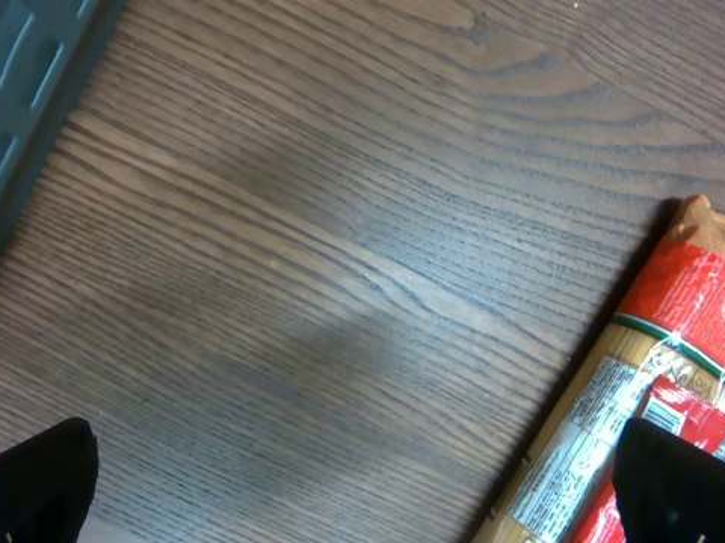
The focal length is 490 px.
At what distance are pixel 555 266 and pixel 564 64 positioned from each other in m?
0.10

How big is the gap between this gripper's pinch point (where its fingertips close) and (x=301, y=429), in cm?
13.4

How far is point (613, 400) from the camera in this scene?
0.673 ft

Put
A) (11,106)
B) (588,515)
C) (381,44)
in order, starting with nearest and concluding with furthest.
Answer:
(11,106) < (588,515) < (381,44)

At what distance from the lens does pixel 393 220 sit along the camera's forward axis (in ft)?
0.74

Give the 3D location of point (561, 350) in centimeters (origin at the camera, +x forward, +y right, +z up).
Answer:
(23.4, 9.4, -3.8)

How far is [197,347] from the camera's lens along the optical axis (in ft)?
0.71

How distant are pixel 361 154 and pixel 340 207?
2.6cm

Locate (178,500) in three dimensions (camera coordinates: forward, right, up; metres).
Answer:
(0.216, -0.082, -0.103)

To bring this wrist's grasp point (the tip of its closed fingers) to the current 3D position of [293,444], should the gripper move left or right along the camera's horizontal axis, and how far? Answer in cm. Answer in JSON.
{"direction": "left", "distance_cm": 2.7}

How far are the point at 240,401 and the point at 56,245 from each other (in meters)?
0.11

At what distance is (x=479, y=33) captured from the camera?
230 mm

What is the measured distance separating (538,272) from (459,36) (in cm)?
11.6

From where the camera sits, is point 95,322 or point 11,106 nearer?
point 11,106

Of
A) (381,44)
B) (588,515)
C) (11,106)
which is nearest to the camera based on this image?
(11,106)

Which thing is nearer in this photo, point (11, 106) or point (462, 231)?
point (11, 106)

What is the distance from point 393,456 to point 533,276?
106 mm

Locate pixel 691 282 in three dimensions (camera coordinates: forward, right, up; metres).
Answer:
(0.208, 0.138, -0.005)

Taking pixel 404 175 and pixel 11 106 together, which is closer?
pixel 11 106

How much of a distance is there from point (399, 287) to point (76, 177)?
152 mm

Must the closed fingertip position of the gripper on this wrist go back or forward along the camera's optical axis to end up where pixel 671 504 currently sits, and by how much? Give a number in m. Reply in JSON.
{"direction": "back", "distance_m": 0.019}

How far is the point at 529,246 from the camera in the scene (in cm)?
23.2

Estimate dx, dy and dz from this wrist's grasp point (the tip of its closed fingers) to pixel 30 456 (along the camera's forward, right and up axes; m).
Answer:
(-0.020, -0.048, 0.005)

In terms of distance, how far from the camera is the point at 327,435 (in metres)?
0.22

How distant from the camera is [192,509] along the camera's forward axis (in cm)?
21.7

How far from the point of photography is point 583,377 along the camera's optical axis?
0.722 ft

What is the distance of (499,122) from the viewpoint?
9.10 inches
